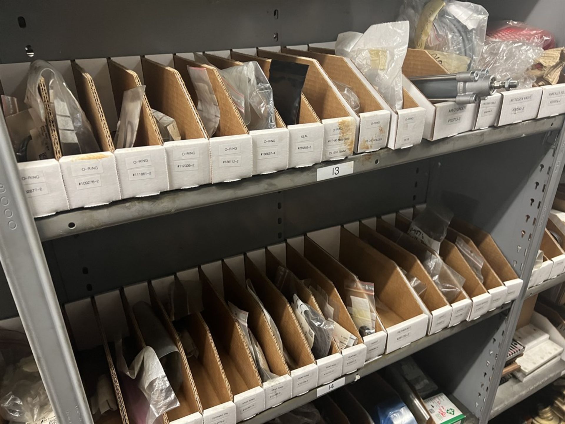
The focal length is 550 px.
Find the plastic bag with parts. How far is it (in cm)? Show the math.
Pixel: (378, 56)
Edges: (365, 31), (401, 108)
Size in the image = sqrt((401 - 365)^2 + (108 - 31)^2) = 85 px
Actual size ≈ 18.5 cm
Distance = focal length * actual size / size in the image = 550 * 18.5 / 85 = 119.7 cm
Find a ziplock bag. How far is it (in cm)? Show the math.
Pixel: (60, 109)
Edges: (30, 65), (87, 152)
Size in the image = sqrt((87 - 30)^2 + (152 - 65)^2) = 104 px
Actual size ≈ 17.3 cm
Distance = focal length * actual size / size in the image = 550 * 17.3 / 104 = 91.5 cm
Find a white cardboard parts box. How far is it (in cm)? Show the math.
Pixel: (227, 127)
Edges: (191, 53), (242, 177)
Size in the image = sqrt((242 - 191)^2 + (177 - 53)^2) = 134 px
Actual size ≈ 23.8 cm
Distance = focal length * actual size / size in the image = 550 * 23.8 / 134 = 97.7 cm
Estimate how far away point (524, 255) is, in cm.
155.5
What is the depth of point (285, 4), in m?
1.378
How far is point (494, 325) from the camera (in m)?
1.662
